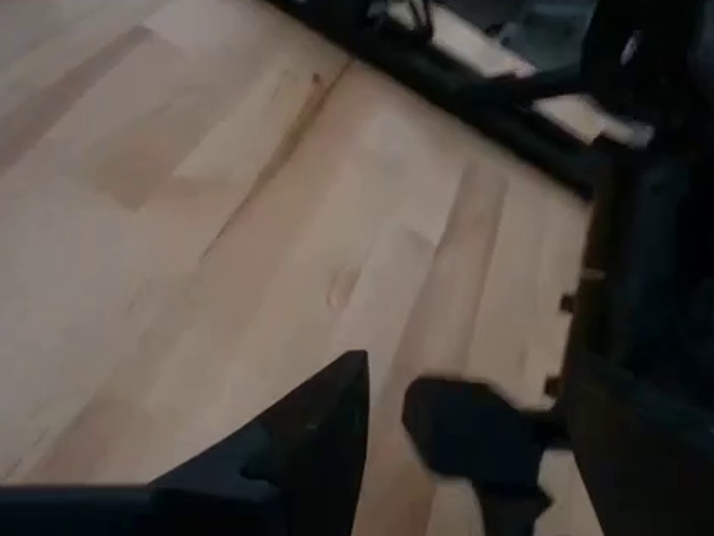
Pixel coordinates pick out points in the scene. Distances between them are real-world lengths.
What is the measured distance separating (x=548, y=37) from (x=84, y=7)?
271.7cm

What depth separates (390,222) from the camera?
415 millimetres

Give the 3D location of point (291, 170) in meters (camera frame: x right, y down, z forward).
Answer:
(-0.046, -0.071, 0.408)

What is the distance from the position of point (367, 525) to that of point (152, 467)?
0.11 meters

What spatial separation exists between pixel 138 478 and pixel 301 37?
38.8 cm

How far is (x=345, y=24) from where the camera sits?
1.647ft

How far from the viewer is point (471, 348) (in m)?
0.38

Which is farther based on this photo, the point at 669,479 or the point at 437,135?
the point at 437,135

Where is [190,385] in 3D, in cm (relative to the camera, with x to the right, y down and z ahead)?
(-8.6, 6.2, 29.5)

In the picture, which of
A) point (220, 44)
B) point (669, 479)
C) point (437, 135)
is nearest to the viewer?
point (669, 479)

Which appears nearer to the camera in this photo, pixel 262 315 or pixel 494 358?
pixel 262 315

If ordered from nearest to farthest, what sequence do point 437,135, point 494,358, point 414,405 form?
point 414,405 < point 494,358 < point 437,135

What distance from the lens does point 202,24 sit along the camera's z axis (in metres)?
0.46

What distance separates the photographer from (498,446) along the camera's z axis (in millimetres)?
196

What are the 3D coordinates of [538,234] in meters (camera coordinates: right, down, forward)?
(0.164, -0.030, 0.476)

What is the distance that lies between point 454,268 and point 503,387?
99mm

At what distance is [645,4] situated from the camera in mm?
193

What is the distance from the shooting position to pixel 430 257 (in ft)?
1.35

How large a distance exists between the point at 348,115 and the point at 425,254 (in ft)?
0.47

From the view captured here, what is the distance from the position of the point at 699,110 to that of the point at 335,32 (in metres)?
0.39

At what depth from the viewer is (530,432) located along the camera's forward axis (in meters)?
0.20

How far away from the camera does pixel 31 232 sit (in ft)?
1.03

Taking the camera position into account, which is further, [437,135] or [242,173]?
[437,135]
